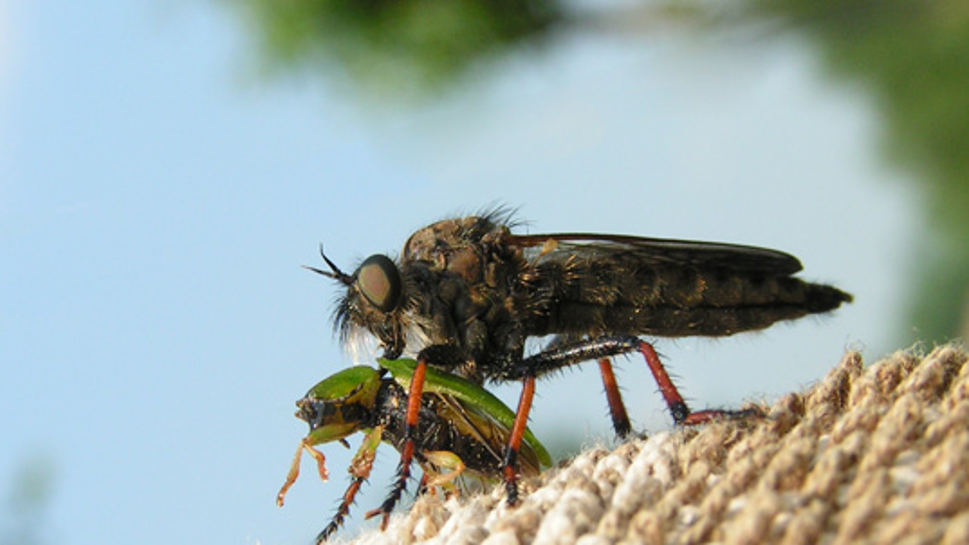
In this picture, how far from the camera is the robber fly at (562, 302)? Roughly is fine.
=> Approximately 7 cm.
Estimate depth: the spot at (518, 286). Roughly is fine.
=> Approximately 7 cm.
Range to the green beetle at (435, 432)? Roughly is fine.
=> Approximately 6 cm.
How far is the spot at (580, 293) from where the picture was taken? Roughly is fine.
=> Approximately 7 cm.
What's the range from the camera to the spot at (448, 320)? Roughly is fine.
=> Approximately 7 cm.
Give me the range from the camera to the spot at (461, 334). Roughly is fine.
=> Approximately 7 cm.
